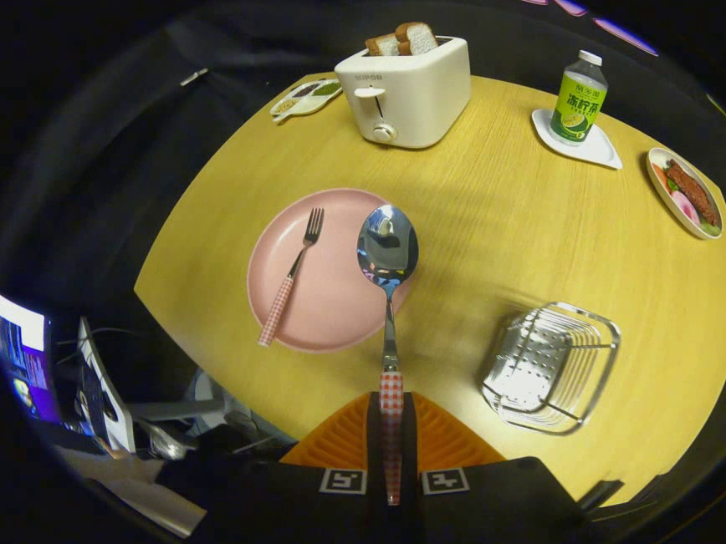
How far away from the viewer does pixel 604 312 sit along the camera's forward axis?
203 mm

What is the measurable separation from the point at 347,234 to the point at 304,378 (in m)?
0.196

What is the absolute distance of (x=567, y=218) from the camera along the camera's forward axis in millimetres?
256

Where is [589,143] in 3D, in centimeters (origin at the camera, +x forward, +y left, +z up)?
(26.7, -33.6, 24.5)

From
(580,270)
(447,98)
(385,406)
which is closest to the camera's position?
(385,406)

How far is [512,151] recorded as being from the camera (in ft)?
1.020

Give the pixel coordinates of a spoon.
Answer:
[388,256]

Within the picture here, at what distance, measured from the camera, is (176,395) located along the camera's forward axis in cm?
111.5

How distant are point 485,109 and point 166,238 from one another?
0.657 meters

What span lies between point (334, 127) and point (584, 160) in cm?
41.4

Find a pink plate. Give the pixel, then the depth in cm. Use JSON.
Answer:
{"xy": [288, 314], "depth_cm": 30.2}

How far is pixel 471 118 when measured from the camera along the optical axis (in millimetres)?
354

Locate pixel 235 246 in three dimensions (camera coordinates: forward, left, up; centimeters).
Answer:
(37.3, 18.9, 4.5)

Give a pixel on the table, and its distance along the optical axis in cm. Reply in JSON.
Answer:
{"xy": [505, 231], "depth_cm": 27.1}

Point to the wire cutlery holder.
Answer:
(551, 366)

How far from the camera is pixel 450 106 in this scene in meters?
0.298

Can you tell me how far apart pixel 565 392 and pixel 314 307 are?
0.288 m

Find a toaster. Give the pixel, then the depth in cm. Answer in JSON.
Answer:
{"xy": [406, 90], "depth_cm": 23.5}

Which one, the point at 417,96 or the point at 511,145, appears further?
the point at 511,145

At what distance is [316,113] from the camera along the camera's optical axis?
0.472 meters

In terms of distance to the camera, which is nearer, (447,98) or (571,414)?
(571,414)

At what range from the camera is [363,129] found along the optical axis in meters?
0.341
